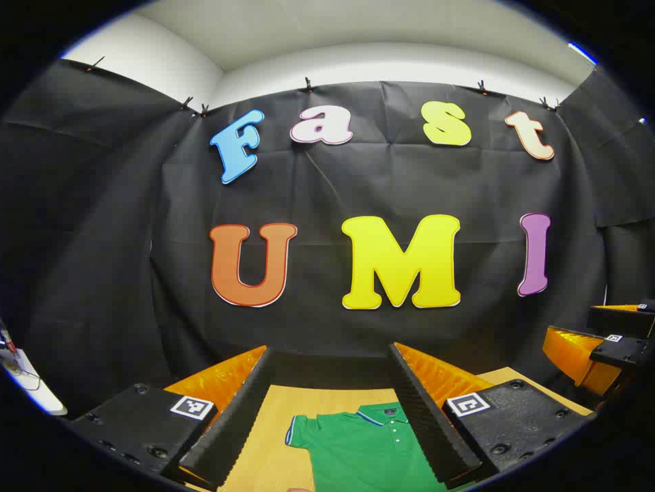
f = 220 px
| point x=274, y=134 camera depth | 68.4 cm |
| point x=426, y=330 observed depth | 55.4 cm |
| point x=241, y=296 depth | 62.4 cm |
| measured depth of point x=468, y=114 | 62.9 cm |
